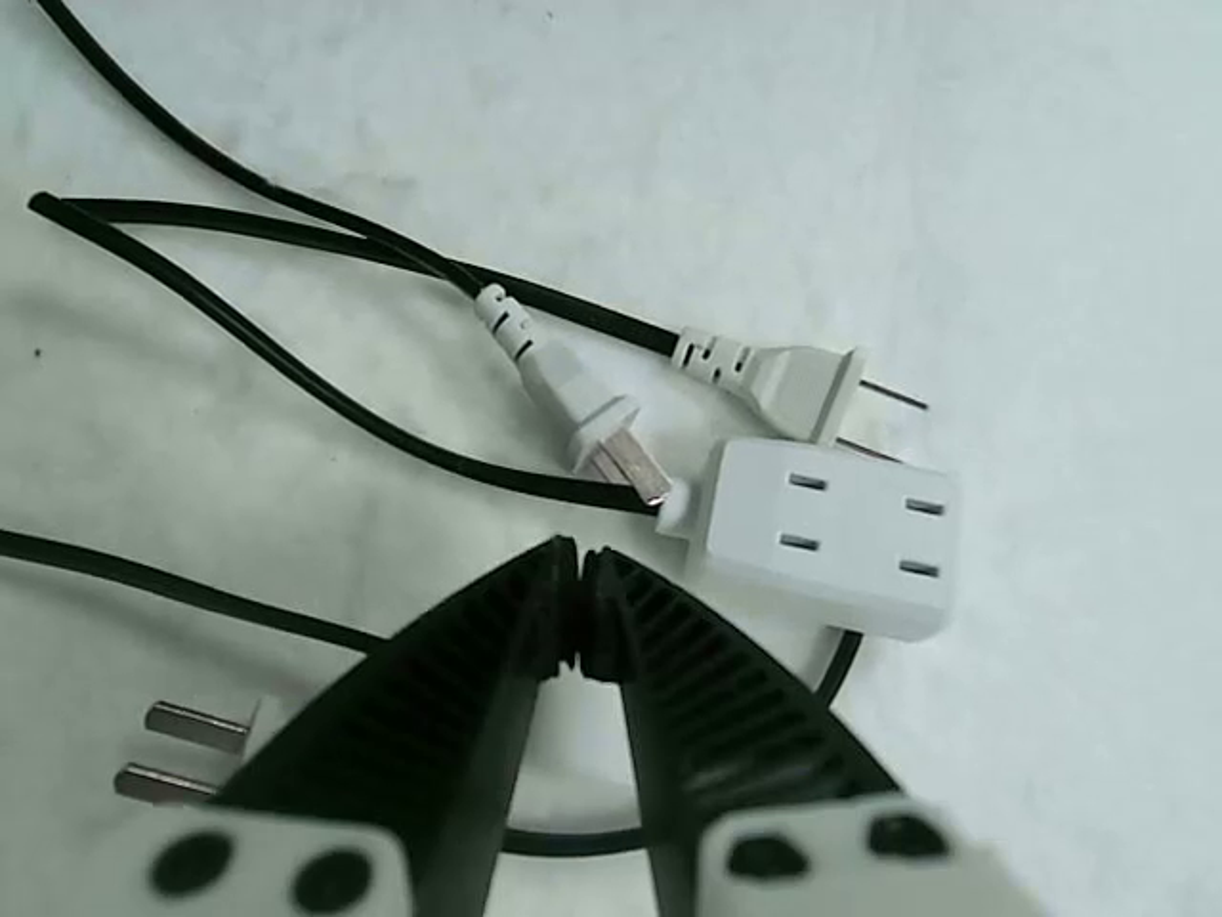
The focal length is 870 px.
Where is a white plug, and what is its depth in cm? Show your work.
Position in the image: (837, 535)
Edges: (668, 502), (953, 563)
Span in pixels = sqrt((953 - 668)**2 + (563 - 502)**2) = 291 px
Physical span ~ 5.4 cm
Distance = focal length * physical span / span in pixels = 870 * 5.4 / 291 = 16.1 cm
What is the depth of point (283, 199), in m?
0.184
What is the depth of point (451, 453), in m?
0.172
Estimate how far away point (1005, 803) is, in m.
0.171
